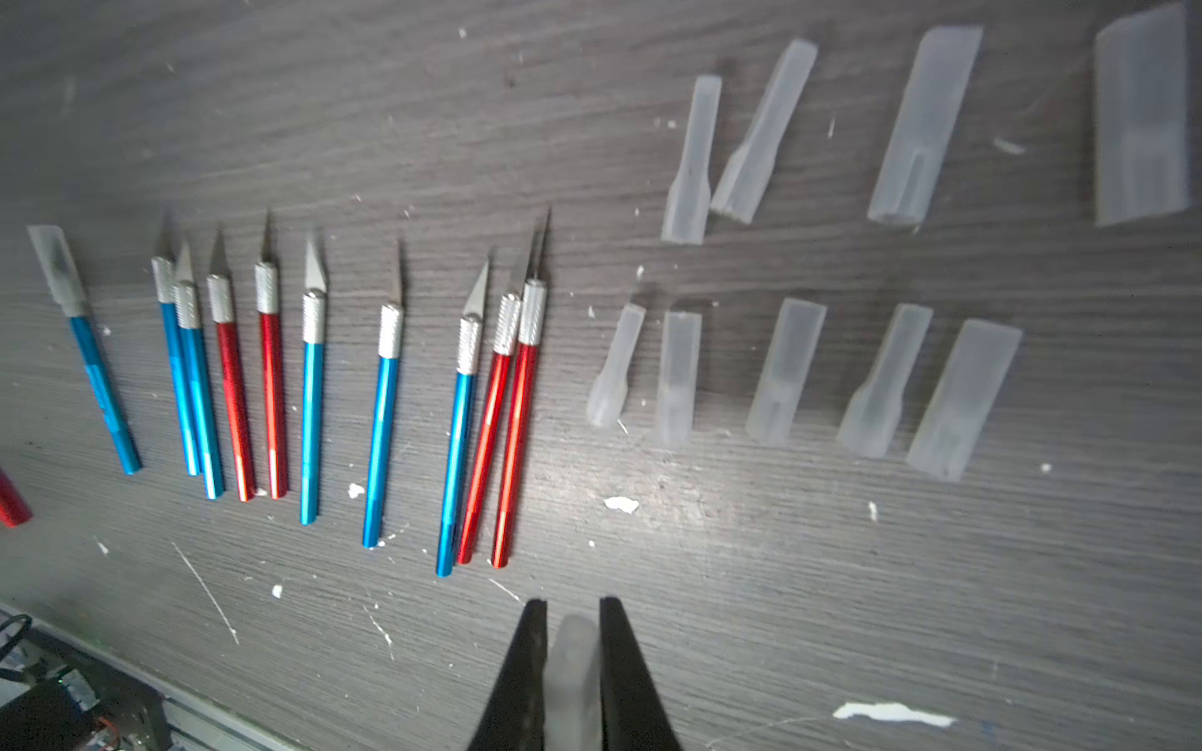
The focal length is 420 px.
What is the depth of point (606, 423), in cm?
15.4
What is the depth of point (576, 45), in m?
0.132
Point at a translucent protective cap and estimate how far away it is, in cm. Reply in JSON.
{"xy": [799, 319], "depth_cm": 12.8}
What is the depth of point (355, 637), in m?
0.250
